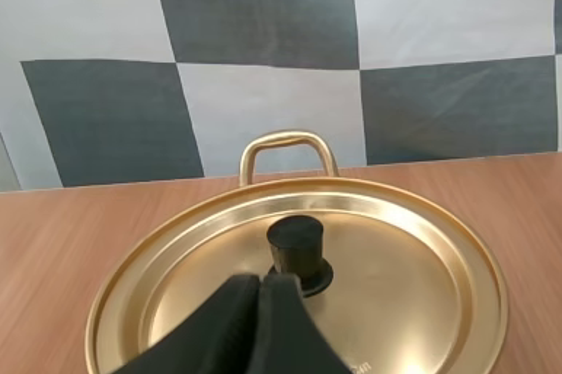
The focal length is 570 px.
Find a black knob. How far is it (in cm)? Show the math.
Position in the image: (297, 253)
Endpoints: (274, 262), (322, 251)
Size in the image = √((322 - 274)² + (262 - 251)²) = 49 px
Real size ≈ 2.0 cm
Depth = focal length × real size / size in the image = 570 × 2.0 / 49 = 23.3 cm
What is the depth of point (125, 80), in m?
0.499
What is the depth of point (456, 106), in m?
0.456
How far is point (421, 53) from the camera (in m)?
0.444
